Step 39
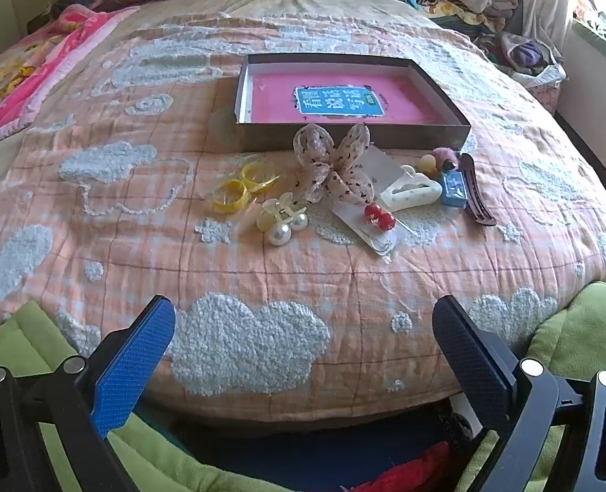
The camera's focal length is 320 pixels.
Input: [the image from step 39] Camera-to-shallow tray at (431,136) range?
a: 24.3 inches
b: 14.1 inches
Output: b
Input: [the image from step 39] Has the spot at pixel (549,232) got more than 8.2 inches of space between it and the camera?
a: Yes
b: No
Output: a
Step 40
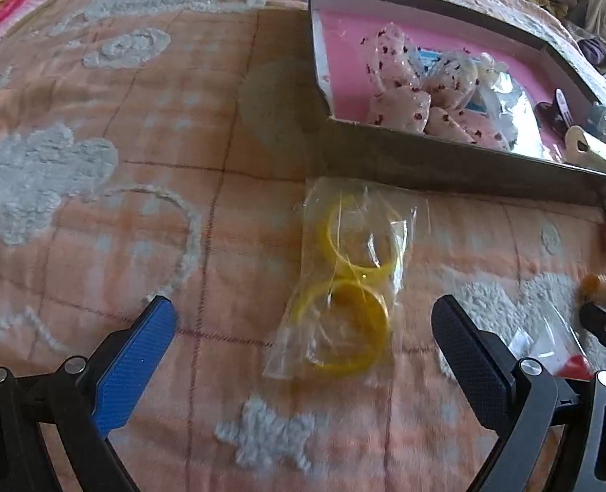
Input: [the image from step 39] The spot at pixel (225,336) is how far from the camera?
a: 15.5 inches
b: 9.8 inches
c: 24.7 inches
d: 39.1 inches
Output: b
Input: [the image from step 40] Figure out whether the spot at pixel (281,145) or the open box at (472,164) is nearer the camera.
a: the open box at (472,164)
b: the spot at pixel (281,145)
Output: a
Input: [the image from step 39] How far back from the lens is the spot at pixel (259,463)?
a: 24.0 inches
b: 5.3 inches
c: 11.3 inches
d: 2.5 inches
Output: c
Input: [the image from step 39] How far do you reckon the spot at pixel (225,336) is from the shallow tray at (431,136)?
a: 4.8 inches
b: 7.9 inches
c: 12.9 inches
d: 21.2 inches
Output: c
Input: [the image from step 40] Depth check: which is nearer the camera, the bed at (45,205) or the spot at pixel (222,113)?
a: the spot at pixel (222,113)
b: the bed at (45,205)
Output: b
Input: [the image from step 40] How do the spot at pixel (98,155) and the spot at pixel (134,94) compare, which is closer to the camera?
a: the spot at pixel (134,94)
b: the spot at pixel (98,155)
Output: b
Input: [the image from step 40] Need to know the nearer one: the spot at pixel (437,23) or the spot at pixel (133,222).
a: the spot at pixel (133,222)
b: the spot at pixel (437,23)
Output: a
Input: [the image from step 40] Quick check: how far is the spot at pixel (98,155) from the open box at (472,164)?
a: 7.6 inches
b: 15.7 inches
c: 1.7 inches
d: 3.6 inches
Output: a
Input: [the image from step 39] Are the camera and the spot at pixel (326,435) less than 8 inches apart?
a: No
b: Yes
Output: a
